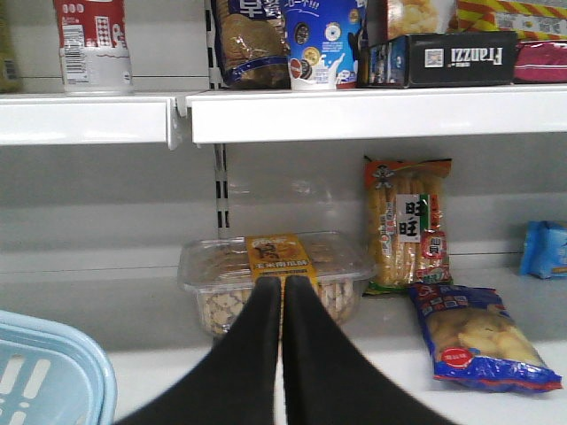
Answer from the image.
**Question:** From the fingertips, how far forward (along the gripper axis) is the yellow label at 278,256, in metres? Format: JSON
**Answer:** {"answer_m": 0.377}

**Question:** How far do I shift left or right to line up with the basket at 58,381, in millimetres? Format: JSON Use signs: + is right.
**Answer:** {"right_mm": -150}

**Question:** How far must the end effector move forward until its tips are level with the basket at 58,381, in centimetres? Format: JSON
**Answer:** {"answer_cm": 13.0}

